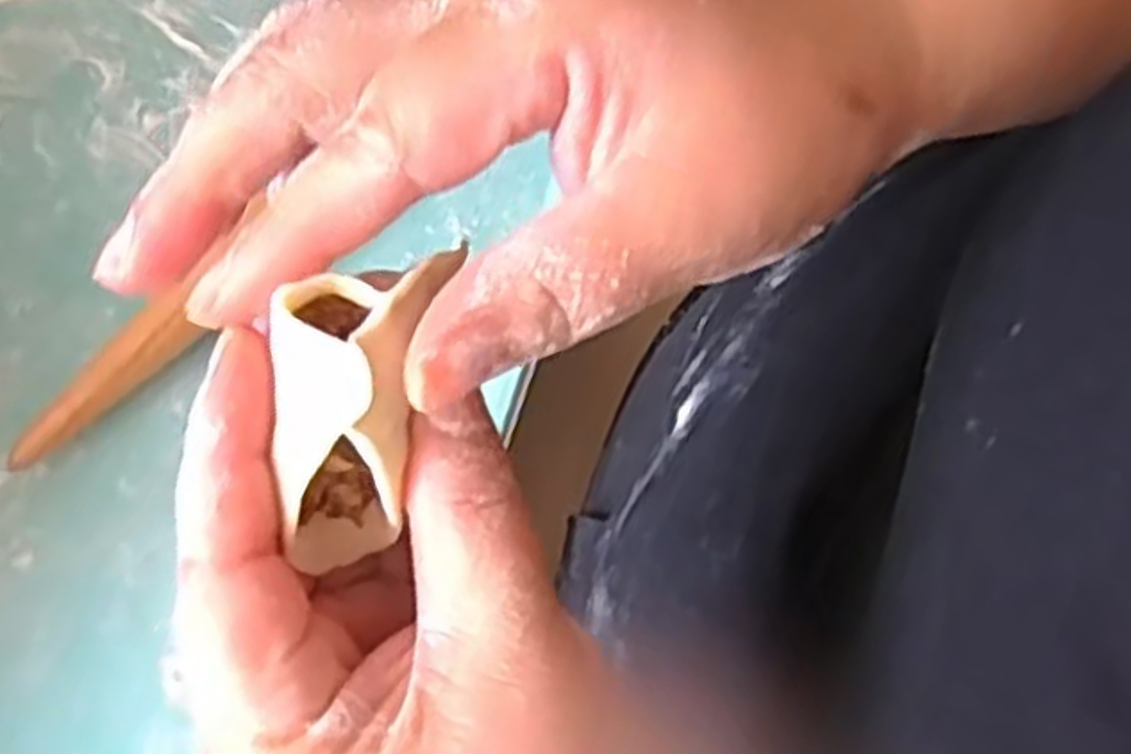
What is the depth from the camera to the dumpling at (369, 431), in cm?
19.8
